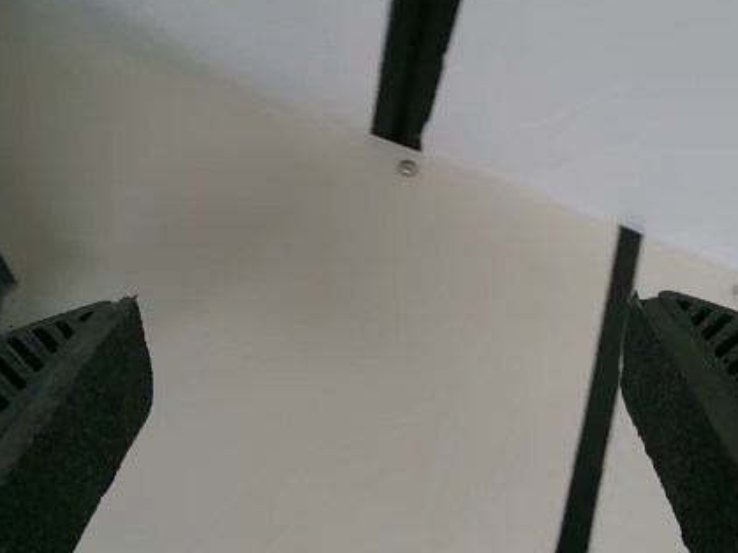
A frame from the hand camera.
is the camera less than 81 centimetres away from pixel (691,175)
yes

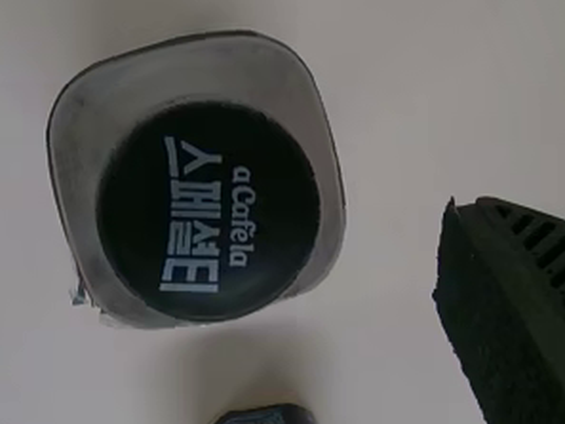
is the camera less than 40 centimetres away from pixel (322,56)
yes

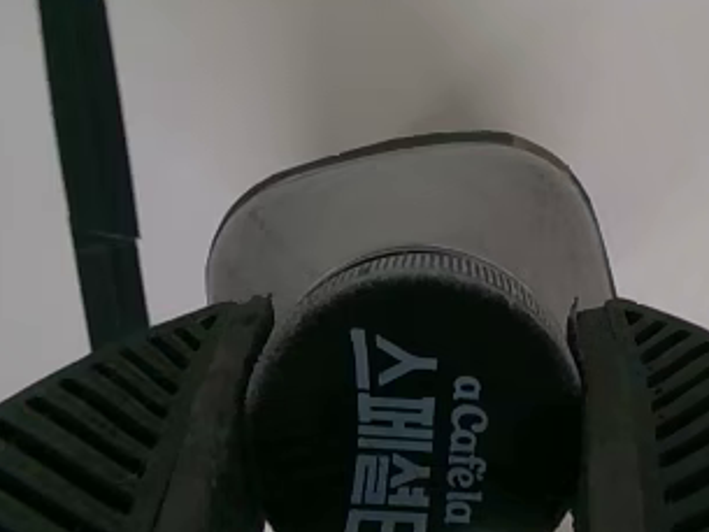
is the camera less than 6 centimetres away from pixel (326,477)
no

